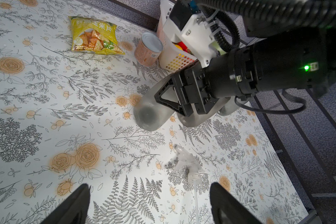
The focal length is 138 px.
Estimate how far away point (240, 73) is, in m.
0.157
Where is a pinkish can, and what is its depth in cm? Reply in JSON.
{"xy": [148, 49], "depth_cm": 39.9}
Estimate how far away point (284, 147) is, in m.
0.625
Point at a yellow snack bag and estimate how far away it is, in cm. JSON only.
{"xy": [94, 38], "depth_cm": 34.3}
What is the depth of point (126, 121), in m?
0.326
